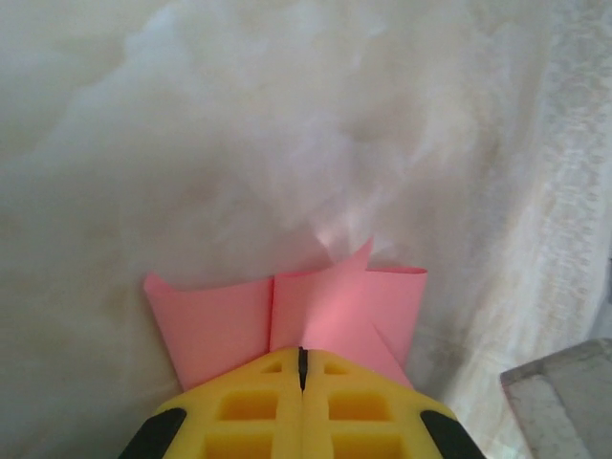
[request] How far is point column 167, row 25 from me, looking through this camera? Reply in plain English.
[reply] The distance from the camera to point column 167, row 25 is 2.4 in.
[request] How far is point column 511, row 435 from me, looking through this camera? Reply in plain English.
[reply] The distance from the camera to point column 511, row 435 is 11.1 in.
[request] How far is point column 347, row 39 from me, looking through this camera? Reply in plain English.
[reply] The distance from the camera to point column 347, row 39 is 3.5 in.
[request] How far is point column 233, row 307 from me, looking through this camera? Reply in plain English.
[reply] The distance from the camera to point column 233, row 307 is 3.1 in.
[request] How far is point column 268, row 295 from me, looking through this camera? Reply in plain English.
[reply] The distance from the camera to point column 268, row 295 is 3.4 in.
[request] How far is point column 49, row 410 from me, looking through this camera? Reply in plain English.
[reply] The distance from the camera to point column 49, row 410 is 2.3 in.
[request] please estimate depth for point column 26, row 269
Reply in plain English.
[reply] In camera coordinates, point column 26, row 269 has a depth of 2.1 in.
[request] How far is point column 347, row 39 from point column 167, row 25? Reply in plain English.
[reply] The distance of point column 347, row 39 from point column 167, row 25 is about 1.8 in.
